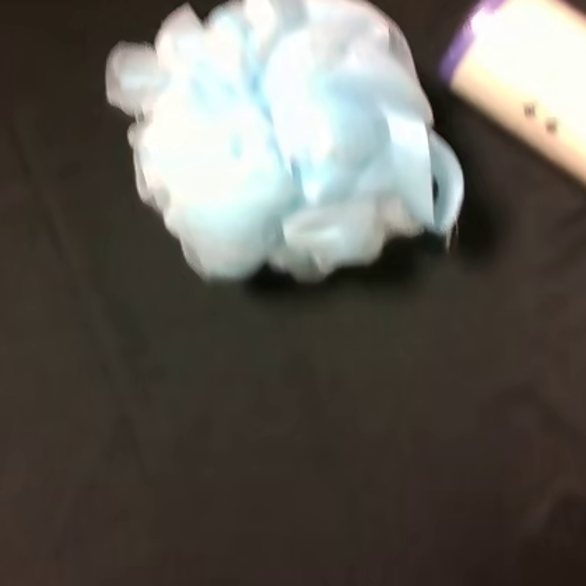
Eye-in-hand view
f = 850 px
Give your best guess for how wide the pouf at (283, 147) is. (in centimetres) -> 13.8 centimetres, roughly.
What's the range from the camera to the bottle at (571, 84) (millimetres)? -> Somewhere near 401 millimetres.
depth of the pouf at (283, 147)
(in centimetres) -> Estimated at 36.4 centimetres.
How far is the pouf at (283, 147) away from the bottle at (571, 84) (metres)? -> They're about 0.145 metres apart.
